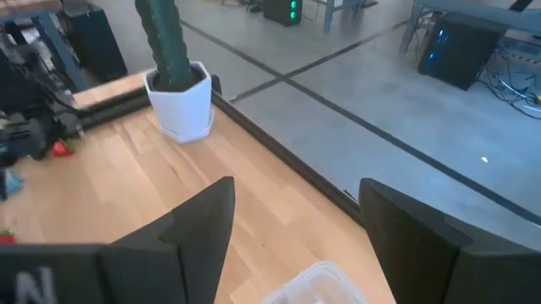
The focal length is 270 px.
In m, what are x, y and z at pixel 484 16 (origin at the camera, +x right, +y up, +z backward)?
(1.750, 1.087, -2.210)

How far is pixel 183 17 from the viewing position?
12.043 ft

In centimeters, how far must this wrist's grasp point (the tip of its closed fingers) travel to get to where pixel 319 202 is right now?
41.4

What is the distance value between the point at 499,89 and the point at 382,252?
9.797ft

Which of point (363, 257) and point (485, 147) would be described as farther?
point (485, 147)

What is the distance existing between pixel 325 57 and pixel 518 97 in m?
1.649

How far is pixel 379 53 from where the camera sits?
2859mm

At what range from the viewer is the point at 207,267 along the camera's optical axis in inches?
3.08

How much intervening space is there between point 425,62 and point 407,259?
9.591 feet

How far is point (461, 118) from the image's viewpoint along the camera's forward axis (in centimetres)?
205.5

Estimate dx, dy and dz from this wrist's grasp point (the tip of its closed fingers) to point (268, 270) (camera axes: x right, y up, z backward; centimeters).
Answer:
(-1.3, -16.5, -30.7)

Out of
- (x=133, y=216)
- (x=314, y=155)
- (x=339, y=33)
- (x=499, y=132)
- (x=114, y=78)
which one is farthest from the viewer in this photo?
(x=339, y=33)

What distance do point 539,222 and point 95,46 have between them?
10.479 ft

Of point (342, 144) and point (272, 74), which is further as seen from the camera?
point (272, 74)

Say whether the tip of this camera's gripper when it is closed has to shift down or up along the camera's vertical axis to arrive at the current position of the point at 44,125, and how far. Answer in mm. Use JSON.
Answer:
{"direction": "up", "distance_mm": 70}

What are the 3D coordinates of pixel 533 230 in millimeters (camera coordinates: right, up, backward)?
(1341, -409, -1382)

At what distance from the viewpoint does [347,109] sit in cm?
213.0

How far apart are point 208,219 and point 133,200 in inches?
19.76

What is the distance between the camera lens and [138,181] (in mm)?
545

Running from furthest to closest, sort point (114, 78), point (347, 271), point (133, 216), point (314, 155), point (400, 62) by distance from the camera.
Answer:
point (400, 62)
point (114, 78)
point (314, 155)
point (133, 216)
point (347, 271)

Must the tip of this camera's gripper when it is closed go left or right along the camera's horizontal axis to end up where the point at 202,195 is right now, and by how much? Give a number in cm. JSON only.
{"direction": "left", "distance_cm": 3.2}

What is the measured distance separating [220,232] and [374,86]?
8.343 ft

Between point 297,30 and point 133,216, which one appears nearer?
point 133,216

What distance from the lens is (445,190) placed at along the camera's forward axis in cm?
156.4

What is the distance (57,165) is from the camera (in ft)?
1.905

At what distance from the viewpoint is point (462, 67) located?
2.292 meters

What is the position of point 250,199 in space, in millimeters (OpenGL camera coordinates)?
(-36, -93, -512)
